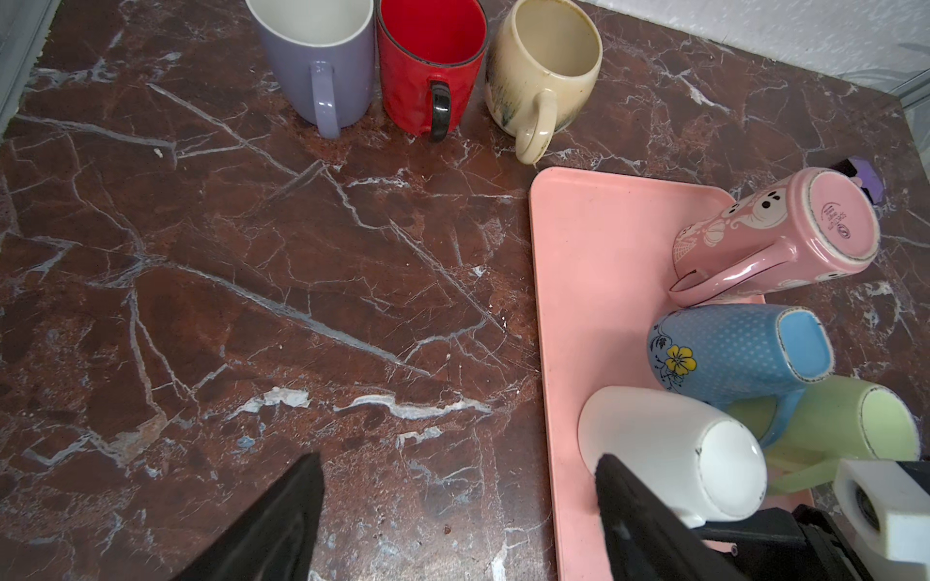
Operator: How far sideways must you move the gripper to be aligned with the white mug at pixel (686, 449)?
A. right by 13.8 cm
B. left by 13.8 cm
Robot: A. right by 13.8 cm
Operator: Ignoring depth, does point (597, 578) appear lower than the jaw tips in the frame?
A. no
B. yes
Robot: B. yes
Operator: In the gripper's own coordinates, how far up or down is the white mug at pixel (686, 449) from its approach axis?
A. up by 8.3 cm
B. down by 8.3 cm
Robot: B. down by 8.3 cm
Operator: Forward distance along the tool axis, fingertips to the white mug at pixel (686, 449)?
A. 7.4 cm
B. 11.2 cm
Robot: A. 7.4 cm
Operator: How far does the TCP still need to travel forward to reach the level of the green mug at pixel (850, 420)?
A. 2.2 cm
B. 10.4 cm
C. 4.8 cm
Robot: B. 10.4 cm
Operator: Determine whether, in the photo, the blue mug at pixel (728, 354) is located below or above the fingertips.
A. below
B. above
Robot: B. above
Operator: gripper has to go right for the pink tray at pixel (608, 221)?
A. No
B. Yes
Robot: B. Yes
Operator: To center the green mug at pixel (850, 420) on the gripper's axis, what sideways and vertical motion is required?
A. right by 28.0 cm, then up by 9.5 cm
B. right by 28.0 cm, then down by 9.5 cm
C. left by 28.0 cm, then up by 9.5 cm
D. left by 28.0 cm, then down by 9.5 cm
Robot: B. right by 28.0 cm, then down by 9.5 cm
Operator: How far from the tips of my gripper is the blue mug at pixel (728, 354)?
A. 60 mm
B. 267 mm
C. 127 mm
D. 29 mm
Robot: B. 267 mm
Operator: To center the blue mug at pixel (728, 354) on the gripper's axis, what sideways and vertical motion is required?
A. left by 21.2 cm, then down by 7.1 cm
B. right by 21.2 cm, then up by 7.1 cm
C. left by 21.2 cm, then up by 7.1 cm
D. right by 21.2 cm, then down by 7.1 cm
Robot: D. right by 21.2 cm, then down by 7.1 cm
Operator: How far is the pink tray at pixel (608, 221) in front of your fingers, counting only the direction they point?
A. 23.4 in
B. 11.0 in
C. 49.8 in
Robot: B. 11.0 in
